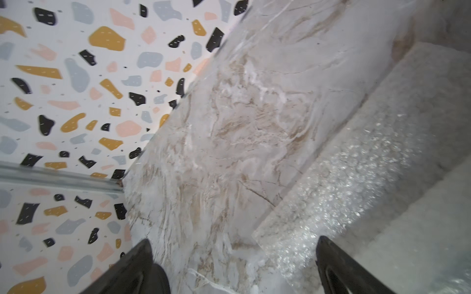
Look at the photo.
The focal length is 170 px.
> Please give the horizontal and the vertical move that line up the jaws with the bubble wrap near x=404, y=140. Answer in metres.
0.197 metres right, then 0.015 metres up
> distance camera the bubble wrap near x=404, y=140
Answer in metres.
0.189 metres
